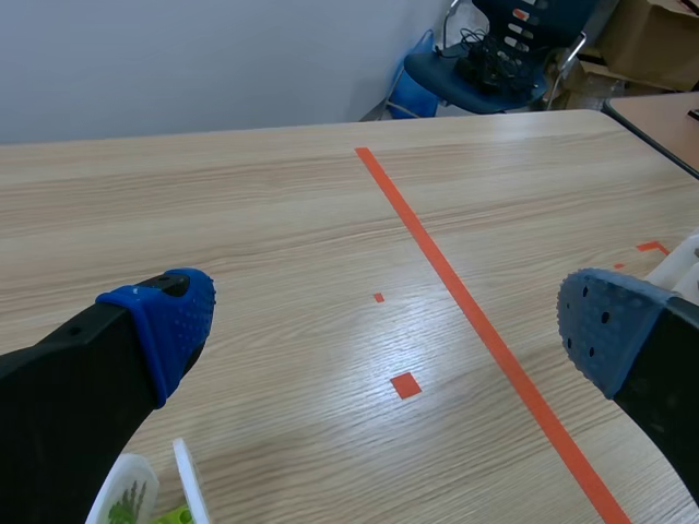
Compute the depth of the spot at column 252, row 266 in camera coordinates. Reply in plain English.
From where the picture was taken, the spot at column 252, row 266 is about 405 mm away.
please estimate depth for the spot at column 354, row 216
Reply in plain English.
Seen from the camera, the spot at column 354, row 216 lies at a depth of 477 mm.
So how far away from us is the spot at column 626, row 20 in this picture? Reply in plain English.
The camera is separated from the spot at column 626, row 20 by 1733 mm.
Figure out whether the spot at column 463, row 96 or the spot at column 414, row 420 is nearer the camera. Reply in plain English.
Comparing the spot at column 414, row 420 and the spot at column 463, row 96, the smaller distance from the camera belongs to the spot at column 414, row 420.
